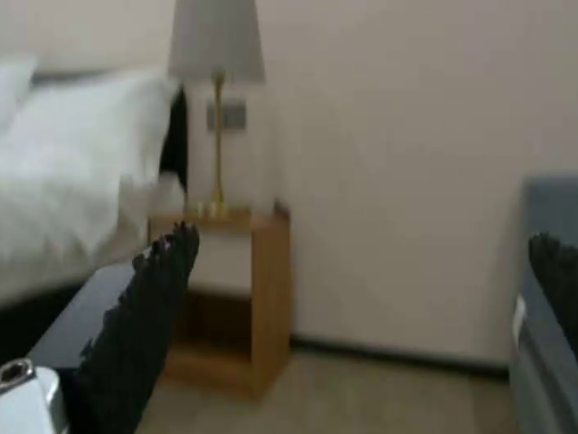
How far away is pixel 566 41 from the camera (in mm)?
1211

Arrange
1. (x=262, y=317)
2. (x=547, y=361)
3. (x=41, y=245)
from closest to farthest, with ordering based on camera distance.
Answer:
(x=547, y=361) → (x=41, y=245) → (x=262, y=317)

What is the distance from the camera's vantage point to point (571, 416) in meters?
0.601

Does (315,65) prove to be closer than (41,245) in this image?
No

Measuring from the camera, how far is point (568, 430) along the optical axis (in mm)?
607

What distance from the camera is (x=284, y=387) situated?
1.344m

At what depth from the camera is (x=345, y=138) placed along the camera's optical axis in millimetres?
1504

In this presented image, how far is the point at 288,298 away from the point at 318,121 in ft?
1.709

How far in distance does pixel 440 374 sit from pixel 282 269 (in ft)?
2.146

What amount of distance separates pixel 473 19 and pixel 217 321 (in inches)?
48.64

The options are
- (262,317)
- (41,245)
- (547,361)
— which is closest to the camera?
(547,361)

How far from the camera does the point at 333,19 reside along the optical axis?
1485 mm

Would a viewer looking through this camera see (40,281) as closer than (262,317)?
Yes

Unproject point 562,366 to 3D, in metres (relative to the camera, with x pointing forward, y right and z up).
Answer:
(0.711, 0.530, -0.218)

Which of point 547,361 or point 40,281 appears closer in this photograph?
point 547,361

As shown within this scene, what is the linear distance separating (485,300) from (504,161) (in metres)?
0.374

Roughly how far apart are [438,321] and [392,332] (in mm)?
173

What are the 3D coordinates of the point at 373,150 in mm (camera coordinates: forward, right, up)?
(1468, 319, 186)

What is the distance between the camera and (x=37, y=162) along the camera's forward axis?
1088mm

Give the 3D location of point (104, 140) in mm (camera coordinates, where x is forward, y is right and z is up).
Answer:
(1471, -641, 199)

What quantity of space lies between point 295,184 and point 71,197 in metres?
0.772

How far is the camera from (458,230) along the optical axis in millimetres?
1373

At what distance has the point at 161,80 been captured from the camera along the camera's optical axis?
1.657 m
